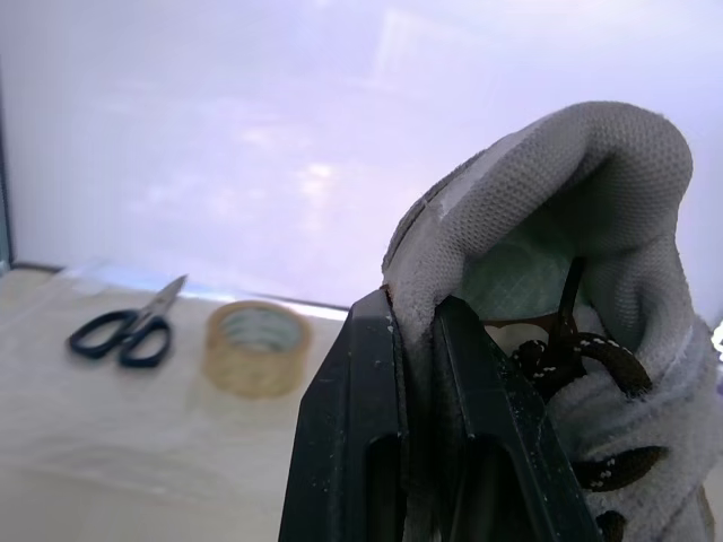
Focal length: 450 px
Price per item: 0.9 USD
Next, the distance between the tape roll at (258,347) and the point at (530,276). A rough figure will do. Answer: around 34 cm
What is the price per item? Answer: 0.9 USD
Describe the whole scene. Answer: A black two-fingered gripper is pinching a light grey fabric shoe with dark laces. Behind it, a pair of scissors with dark handles and a roll of tan tape lie on a pale surface. A shiny whitish panel stands at the back.
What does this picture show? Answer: A black gripper holds a pale grey shoe in front of a light surface with scissors and a roll of tape on it.
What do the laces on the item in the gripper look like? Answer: They are dark brown or black with small light flecks.
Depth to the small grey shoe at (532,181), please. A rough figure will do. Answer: around 7 cm
